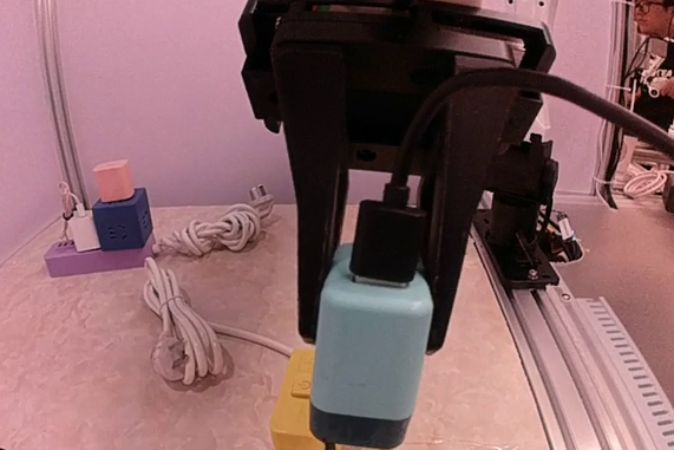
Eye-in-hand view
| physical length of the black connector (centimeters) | 2 |
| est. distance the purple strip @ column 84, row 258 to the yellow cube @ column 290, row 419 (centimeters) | 42 |
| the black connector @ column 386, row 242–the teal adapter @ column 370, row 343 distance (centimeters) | 2 |
